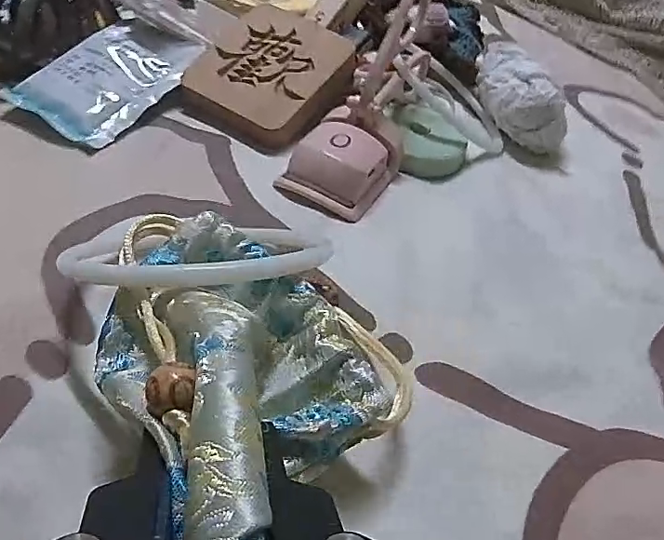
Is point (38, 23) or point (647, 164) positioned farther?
point (647, 164)

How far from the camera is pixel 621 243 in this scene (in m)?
0.254

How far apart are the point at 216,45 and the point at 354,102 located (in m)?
0.088

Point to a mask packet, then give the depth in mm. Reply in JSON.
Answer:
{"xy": [94, 86], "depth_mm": 257}

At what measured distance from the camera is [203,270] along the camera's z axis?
130 mm

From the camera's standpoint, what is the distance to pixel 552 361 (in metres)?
0.191

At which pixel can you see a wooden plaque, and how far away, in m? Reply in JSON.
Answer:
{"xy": [271, 72], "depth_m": 0.272}

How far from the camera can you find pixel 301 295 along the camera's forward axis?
13.6 centimetres

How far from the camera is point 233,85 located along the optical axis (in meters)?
0.267

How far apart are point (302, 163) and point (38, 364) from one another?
13.4 cm

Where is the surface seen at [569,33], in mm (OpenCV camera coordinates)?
(220, -206, 452)

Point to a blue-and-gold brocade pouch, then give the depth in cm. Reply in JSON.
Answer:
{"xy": [243, 360], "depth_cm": 11.3}

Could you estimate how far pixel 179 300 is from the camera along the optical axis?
0.416 ft

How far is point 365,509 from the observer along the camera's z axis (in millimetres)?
142

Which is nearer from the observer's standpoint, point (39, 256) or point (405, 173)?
point (39, 256)

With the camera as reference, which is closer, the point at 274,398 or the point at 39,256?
the point at 274,398

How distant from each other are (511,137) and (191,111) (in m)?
0.169

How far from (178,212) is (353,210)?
0.230 ft

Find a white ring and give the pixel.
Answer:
[196, 275]

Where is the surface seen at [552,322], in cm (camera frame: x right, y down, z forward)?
(8.5, 1.9, 20.7)

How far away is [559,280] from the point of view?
226 mm
